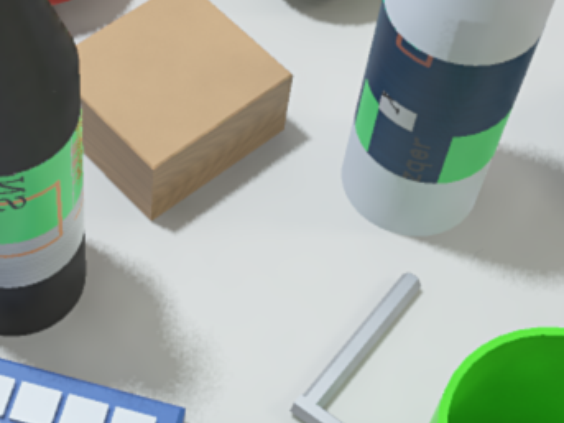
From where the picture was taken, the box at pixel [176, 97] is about 22.9 inches away.
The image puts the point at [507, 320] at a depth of 23.1 inches.
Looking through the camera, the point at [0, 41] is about 16.7 inches away.
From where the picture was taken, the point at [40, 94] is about 17.4 inches away.
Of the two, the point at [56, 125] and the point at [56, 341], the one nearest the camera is the point at [56, 125].
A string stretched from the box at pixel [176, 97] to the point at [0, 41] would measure 6.5 inches.
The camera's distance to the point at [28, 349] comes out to 21.8 inches.
